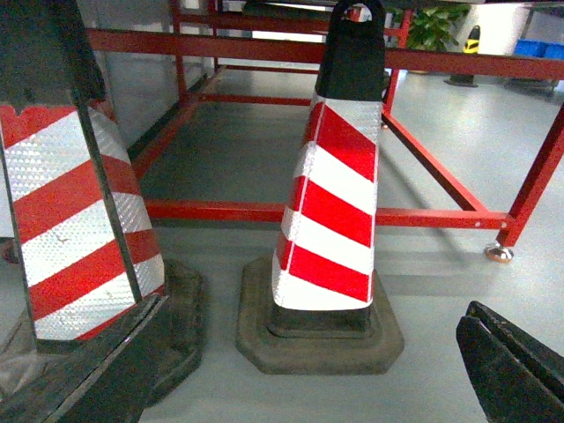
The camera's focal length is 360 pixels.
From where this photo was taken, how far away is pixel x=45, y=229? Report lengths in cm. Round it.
Depth: 52 cm.

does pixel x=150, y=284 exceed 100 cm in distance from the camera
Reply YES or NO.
NO

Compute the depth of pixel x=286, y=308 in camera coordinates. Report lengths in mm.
Approximately 725 mm.

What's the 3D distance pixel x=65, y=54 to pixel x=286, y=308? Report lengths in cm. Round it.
~55 cm

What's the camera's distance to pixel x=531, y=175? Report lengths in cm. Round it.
Roughly 97 cm.

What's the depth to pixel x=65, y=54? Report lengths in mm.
About 423 mm from the camera.

